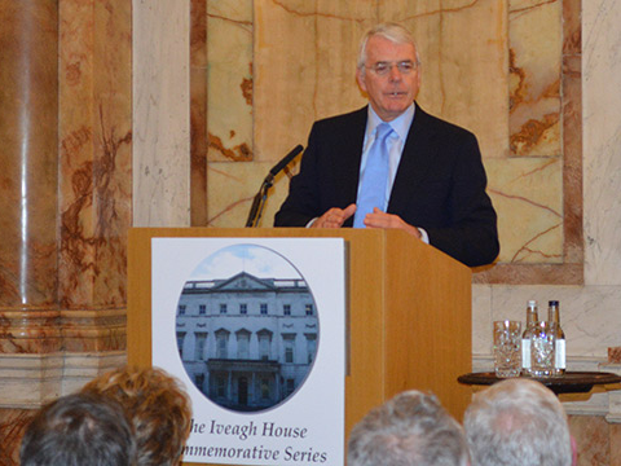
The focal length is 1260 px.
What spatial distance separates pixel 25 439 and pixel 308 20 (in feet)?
16.8

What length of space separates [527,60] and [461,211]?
2926mm

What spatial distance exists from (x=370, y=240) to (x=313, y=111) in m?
4.02

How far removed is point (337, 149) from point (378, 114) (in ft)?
0.62

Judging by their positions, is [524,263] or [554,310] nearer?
[554,310]

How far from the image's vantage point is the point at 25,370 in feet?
21.3

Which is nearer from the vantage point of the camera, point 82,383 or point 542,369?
point 542,369

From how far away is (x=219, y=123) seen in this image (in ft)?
23.8

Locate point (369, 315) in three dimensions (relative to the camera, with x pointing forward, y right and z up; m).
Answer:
(3.13, 0.15, -0.20)

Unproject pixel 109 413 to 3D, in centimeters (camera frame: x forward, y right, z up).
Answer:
(229, -37, -33)

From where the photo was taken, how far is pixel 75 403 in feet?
7.51

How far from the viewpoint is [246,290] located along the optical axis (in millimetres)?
3208

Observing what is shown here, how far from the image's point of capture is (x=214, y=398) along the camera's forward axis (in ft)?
10.6

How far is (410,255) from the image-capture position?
10.9 feet

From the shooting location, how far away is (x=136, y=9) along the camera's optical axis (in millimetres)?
7166

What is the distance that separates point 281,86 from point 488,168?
127 cm

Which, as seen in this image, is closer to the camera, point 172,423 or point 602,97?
point 172,423

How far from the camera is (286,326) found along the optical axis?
3.19 metres

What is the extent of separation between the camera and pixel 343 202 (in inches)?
166

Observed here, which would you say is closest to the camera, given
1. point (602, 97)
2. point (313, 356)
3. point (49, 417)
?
point (49, 417)

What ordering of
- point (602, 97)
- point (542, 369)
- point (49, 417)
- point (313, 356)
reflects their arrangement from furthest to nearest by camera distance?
point (602, 97) > point (542, 369) > point (313, 356) > point (49, 417)

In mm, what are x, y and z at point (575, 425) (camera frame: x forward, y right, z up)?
(6351, 1333, -968)

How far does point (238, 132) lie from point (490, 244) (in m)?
3.48
